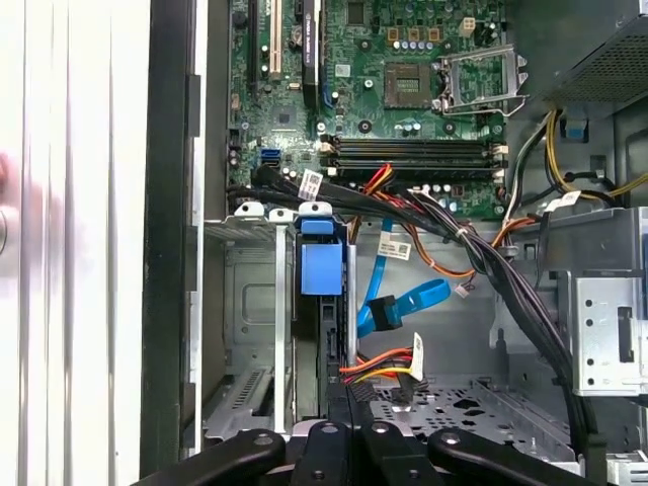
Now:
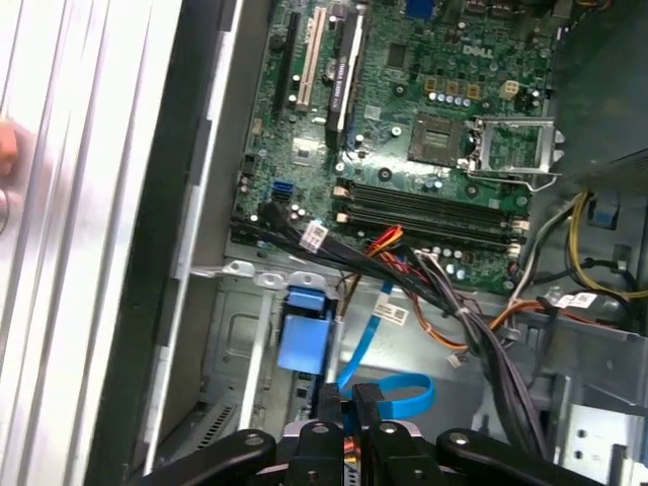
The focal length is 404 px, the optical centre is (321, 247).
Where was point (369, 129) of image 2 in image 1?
[342, 86]
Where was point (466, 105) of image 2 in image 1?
[429, 48]
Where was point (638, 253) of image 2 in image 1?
[613, 160]
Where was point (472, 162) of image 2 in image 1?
[445, 101]
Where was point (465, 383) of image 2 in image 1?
[475, 311]
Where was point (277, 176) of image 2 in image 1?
[263, 145]
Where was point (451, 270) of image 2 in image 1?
[443, 204]
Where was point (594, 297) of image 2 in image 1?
[579, 193]
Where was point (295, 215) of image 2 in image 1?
[287, 177]
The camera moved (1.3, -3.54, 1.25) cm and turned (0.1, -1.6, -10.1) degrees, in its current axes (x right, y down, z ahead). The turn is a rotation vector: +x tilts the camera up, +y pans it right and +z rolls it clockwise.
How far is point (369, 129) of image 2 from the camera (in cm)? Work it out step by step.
Match in image 1: (342, 86)
Lens distortion: small
Corrected for the turn = (342, 86) rotated by (-0.1, 1.6, 10.1) degrees = (381, 94)
Shift in y = 94 - 129 = -35 px
Pixels from centre = 94 - 247 = -153 px
Depth = (focal length · move down - pixels from centre · move ahead) / shift = (404 · (-3.54) - (-153) · 1.25) / (-35) = (-1430.16 - (-191.25)) / (-35) = -1238.91 / (-35) = 35.4 cm
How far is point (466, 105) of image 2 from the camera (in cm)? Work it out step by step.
Match in image 1: (429, 48)
Lens distortion: small
Corrected for the turn = (429, 48) rotated by (-0.1, 1.6, 10.1) degrees = (475, 70)
Shift in y = 70 - 105 = -35 px
Pixels from centre = 70 - 247 = -177 px
Depth = (focal length · move down - pixels from centre · move ahead) / shift = (404 · (-3.54) - (-177) · 1.25) / (-35) = (-1430.16 - (-221.25)) / (-35) = -1208.91 / (-35) = 34.5 cm
